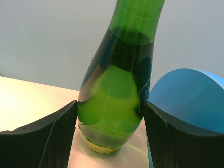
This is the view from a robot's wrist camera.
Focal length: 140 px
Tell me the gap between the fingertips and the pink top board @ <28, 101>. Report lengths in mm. Around 136 mm to the pink top board @ <28, 101>.
